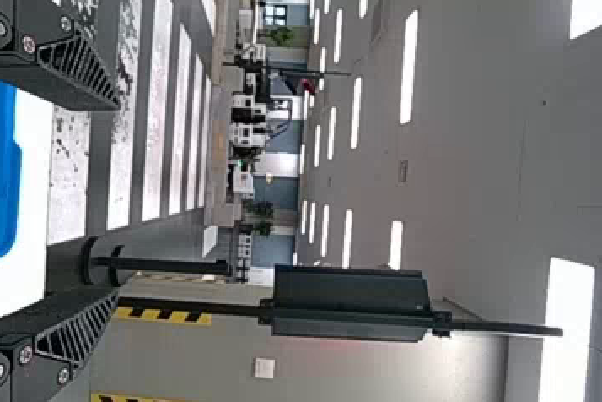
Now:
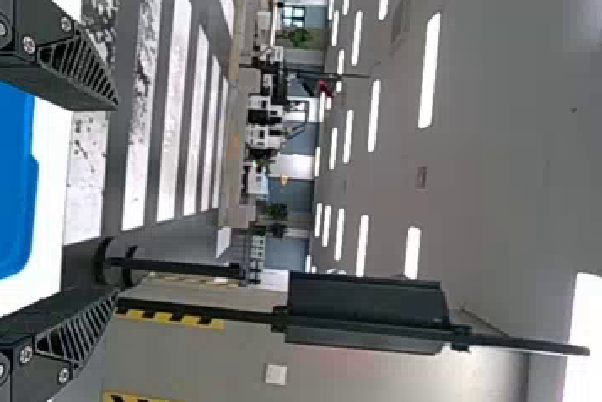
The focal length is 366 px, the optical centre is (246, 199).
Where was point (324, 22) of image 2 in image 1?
[306, 21]
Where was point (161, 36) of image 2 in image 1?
[142, 34]
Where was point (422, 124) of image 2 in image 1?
[403, 119]
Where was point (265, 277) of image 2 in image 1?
[252, 275]
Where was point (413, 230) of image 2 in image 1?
[396, 223]
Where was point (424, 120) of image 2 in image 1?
[404, 116]
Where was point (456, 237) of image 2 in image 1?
[437, 229]
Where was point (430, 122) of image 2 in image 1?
[410, 117]
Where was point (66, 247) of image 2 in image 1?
[50, 247]
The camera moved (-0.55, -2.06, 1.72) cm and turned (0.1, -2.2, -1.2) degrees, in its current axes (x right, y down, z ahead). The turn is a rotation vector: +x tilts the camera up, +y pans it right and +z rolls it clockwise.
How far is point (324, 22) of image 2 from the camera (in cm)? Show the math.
Match in image 1: (306, 21)
Lens distortion: small
Without the rotation = (306, 21) rotated by (-0.1, 2.2, 1.2) degrees = (324, 22)
Shift in x = 324 - 324 = 0 px, too small to triangulate
Depth by eye: about 1150.6 cm
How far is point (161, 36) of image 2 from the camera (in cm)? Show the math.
Match in image 1: (142, 34)
Lens distortion: small
Without the rotation = (142, 34) rotated by (-0.1, 2.2, 1.2) degrees = (161, 34)
Shift in y = 34 - 36 = -2 px, too small to triangulate
Depth by eye: about 301.8 cm
